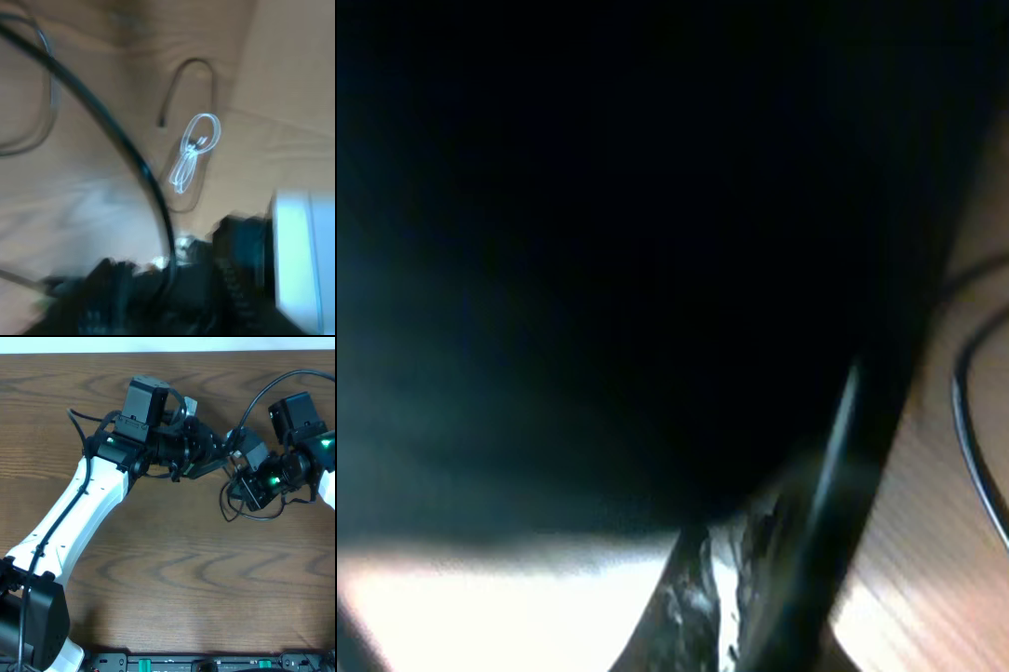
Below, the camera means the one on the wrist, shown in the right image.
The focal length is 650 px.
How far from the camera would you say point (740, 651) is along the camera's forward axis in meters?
0.063

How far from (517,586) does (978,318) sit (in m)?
0.244

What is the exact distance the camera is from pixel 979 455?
0.228 m

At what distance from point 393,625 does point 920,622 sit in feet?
0.904

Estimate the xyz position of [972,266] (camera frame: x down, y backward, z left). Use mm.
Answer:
(-25, -229, -109)

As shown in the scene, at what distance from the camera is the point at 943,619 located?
23.3 centimetres

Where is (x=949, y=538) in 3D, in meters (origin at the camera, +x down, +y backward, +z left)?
(0.075, -0.232, -0.102)

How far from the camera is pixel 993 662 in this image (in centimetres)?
22.6

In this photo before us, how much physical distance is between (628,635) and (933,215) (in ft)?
0.723

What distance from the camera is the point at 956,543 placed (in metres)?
0.231

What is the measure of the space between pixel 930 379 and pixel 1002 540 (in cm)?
6.3

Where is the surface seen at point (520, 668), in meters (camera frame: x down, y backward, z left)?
(0.163, -0.320, 0.074)

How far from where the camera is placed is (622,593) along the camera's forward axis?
0.294m

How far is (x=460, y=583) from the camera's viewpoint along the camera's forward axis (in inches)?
13.25

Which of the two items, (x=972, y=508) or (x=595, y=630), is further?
(x=595, y=630)

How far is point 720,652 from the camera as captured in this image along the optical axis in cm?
6.3

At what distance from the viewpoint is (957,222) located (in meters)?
0.231

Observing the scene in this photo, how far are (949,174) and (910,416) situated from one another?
9.0 centimetres

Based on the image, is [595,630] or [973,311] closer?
[973,311]

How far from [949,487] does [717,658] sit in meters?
0.198
